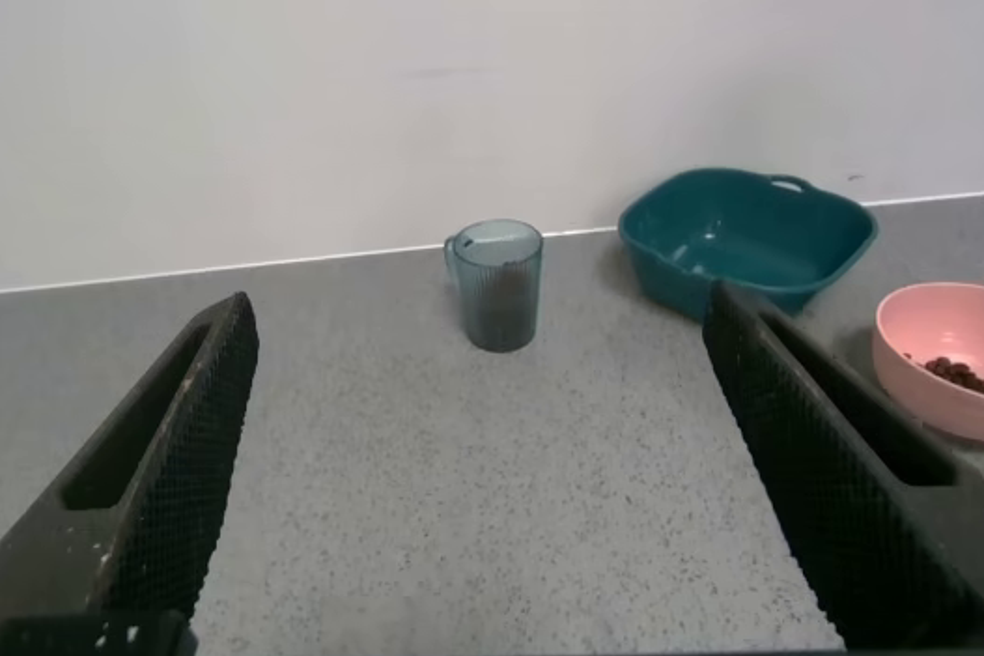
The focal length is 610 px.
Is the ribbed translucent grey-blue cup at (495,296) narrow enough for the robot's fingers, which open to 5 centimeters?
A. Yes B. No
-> B
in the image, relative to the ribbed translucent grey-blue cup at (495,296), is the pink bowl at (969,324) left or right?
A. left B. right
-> B
